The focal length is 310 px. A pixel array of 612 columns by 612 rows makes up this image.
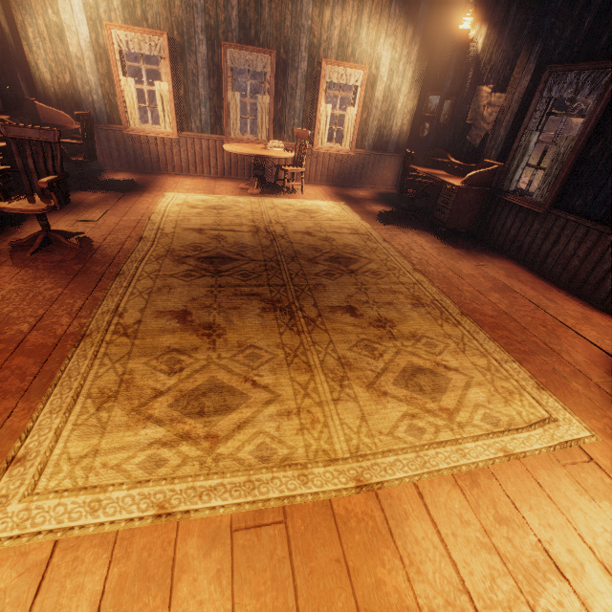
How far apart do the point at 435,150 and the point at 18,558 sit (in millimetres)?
7747

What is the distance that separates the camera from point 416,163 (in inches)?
249

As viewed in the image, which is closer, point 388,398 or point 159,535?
point 159,535

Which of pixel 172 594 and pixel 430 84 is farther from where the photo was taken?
pixel 430 84

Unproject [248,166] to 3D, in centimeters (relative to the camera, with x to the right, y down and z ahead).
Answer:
(-136, -327, 720)

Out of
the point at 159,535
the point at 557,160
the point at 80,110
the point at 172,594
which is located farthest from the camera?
the point at 80,110

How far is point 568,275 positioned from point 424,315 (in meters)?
2.55

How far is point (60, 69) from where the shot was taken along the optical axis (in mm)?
5648

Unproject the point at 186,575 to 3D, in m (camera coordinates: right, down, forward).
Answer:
(-0.49, 1.12, 1.27)

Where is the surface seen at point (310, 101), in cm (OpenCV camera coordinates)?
(10, -451, 676)

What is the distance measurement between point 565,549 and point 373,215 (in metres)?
5.35

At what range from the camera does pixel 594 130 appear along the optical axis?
376cm

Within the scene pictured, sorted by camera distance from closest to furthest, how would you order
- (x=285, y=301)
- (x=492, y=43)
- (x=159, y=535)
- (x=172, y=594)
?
(x=172, y=594) → (x=159, y=535) → (x=285, y=301) → (x=492, y=43)

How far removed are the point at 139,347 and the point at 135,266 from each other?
136cm

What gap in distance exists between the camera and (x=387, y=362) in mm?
2428

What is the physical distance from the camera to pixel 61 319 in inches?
97.9

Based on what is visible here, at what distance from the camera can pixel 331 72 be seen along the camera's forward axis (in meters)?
6.50

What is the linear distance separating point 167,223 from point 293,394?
3464 millimetres

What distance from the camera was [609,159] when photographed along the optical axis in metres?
3.62

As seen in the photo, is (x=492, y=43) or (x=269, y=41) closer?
(x=492, y=43)

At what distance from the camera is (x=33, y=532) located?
1308 mm

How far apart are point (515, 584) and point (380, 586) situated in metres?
0.62

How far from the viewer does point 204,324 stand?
2.56m
